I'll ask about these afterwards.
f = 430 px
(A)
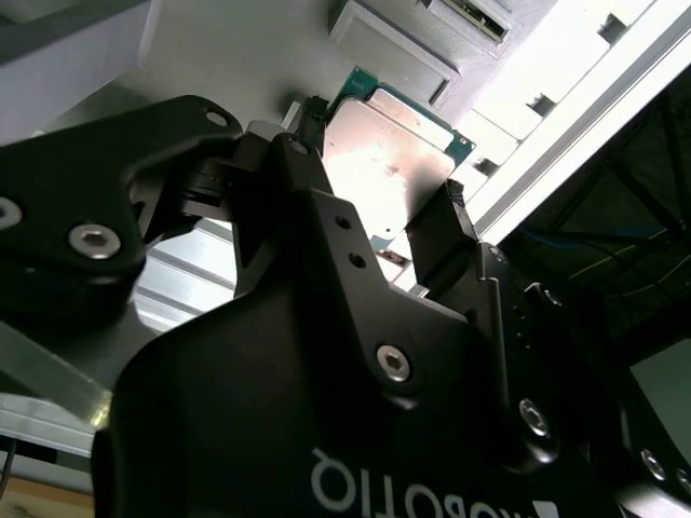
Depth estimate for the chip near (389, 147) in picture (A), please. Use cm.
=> Close to 14.7 cm.
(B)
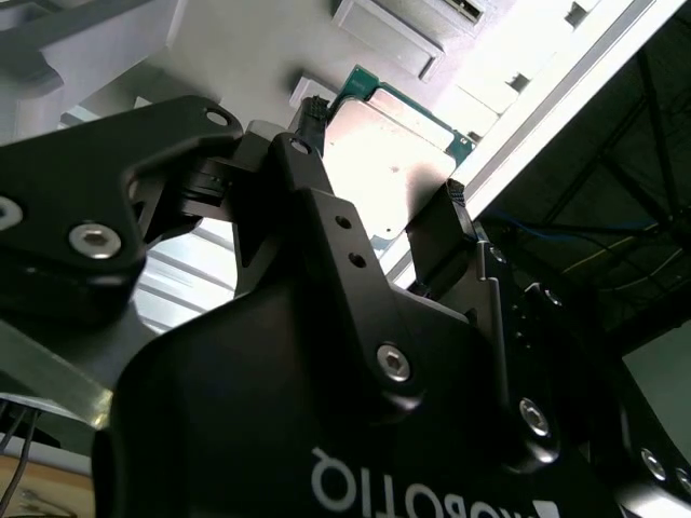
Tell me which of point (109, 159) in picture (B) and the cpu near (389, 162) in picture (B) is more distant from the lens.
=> The cpu near (389, 162) in picture (B) is deeper.
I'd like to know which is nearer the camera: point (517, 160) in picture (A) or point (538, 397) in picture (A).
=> Looks like point (538, 397) in picture (A).
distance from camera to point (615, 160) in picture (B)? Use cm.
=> Estimated at 113.9 cm.
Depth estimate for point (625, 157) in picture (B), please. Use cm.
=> It's roughly 113.1 cm from the lens.
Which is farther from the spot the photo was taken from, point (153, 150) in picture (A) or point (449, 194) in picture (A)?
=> I'd go with point (449, 194) in picture (A).
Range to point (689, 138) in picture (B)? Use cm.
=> I'd say 112.4 cm.
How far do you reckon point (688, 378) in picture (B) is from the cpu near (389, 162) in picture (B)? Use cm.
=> I get 128.7 cm.
